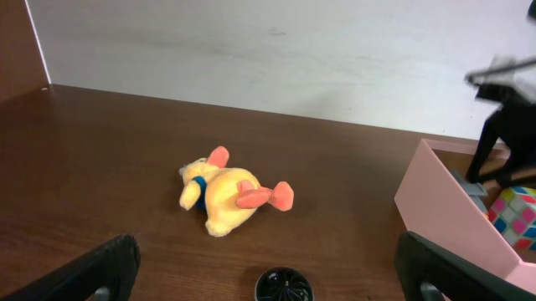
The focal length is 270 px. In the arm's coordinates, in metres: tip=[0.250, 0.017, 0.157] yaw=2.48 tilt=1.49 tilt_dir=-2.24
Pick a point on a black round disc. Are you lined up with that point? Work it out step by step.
Black round disc: at (281, 285)
Spot straight below the gripper: below the image
Offset right in the image ≈ 0.031 m
Offset up in the image ≈ 0.081 m
Image right, in the arm's axes = (cos(yaw), sin(yaw)) = (cos(2.48), sin(2.48)) = (-0.789, 0.614)
Image up, in the arm's axes = (-sin(yaw), cos(yaw)) = (-0.614, -0.789)
Move = offset right × image right + offset up × image up = 0.031 × (-0.789, 0.614) + 0.081 × (-0.614, -0.789) = (-0.074, -0.045) m
Goal = tip + move = (0.250, 0.017) + (-0.074, -0.045) = (0.176, -0.028) m
Distance to move = √((-0.074)² + (-0.045)²) = 0.087 m
Lined up (within 0.02 m)? 0.087 ≥ 0.02, so no
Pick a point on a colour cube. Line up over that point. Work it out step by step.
Colour cube: at (512, 210)
Spot straight below the gripper: below the image
Offset right in the image ≈ 0.315 m
Offset up in the image ≈ 0.181 m
Image right, in the arm's axes = (cos(yaw), sin(yaw)) = (cos(2.48), sin(2.48)) = (-0.789, 0.614)
Image up, in the arm's axes = (-sin(yaw), cos(yaw)) = (-0.614, -0.789)
Move = offset right × image right + offset up × image up = 0.315 × (-0.789, 0.614) + 0.181 × (-0.614, -0.789) = (-0.360, 0.051) m
Goal = tip + move = (0.250, 0.017) + (-0.360, 0.051) = (-0.110, 0.068) m
Distance to move = √((-0.360)² + 0.051²) = 0.364 m
Lined up already (within 0.02 m)? 0.364 ≥ 0.02, so no
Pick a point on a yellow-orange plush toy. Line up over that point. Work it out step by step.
Yellow-orange plush toy: at (224, 191)
Spot straight below the gripper: below the image
Offset right in the image ≈ -0.034 m
Offset up in the image ≈ 0.169 m
Image right, in the arm's axes = (cos(yaw), sin(yaw)) = (cos(2.48), sin(2.48)) = (-0.789, 0.614)
Image up, in the arm's axes = (-sin(yaw), cos(yaw)) = (-0.614, -0.789)
Move = offset right × image right + offset up × image up = -0.034 × (-0.789, 0.614) + 0.169 × (-0.614, -0.789) = (-0.077, -0.154) m
Goal = tip + move = (0.250, 0.017) + (-0.077, -0.154) = (0.173, -0.137) m
Distance to move = √((-0.077)² + (-0.154)²) = 0.172 m
Lined up already (within 0.02 m)? 0.172 ≥ 0.02, so no
